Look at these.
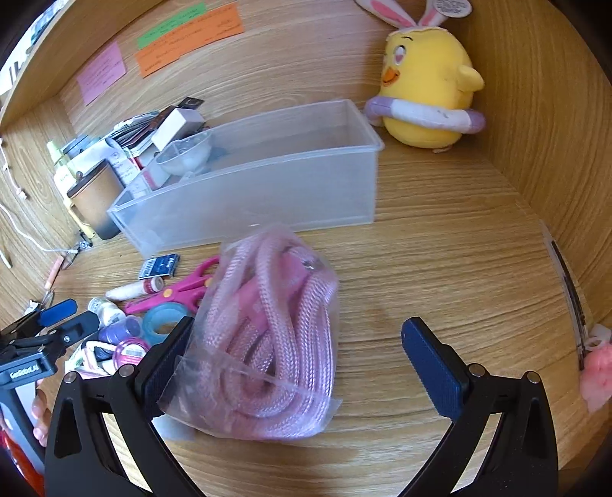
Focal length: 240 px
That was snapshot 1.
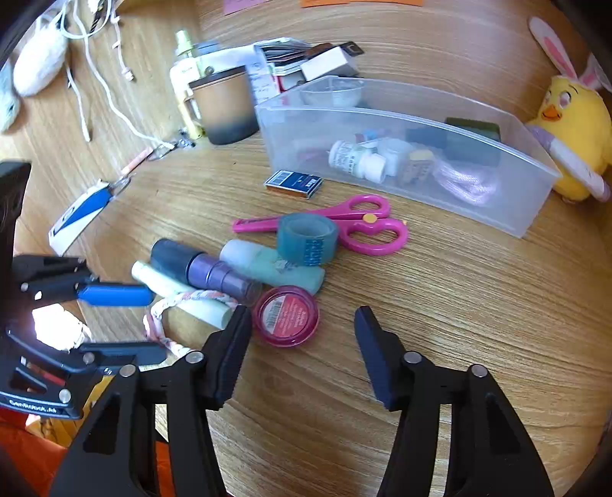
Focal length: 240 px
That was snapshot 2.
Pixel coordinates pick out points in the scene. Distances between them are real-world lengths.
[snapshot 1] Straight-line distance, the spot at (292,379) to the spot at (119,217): 222 mm.
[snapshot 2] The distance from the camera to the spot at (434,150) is 137 mm.
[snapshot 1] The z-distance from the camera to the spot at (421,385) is 104 mm.
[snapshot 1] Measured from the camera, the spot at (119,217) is 184 mm away.
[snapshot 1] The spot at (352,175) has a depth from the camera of 159 mm.
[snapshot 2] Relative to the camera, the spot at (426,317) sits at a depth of 120 mm.
